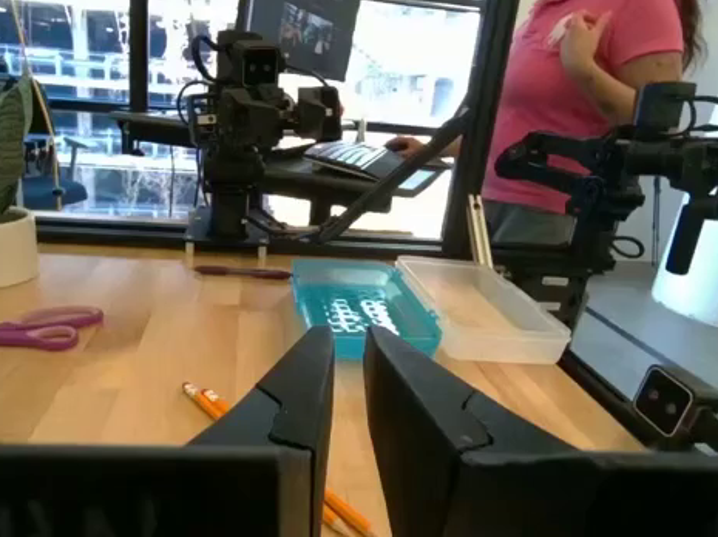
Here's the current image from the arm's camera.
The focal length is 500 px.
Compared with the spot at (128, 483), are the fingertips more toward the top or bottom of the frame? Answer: top
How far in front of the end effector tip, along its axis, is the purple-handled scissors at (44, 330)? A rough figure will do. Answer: ~32 cm
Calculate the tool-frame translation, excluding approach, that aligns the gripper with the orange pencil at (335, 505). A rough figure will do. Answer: right: 1 cm / down: 19 cm
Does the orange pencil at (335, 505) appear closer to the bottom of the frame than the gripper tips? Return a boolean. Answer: true
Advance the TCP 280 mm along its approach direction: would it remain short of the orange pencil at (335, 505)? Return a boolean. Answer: false
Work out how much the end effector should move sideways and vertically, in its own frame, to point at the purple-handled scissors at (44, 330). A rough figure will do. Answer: left: 26 cm / down: 16 cm
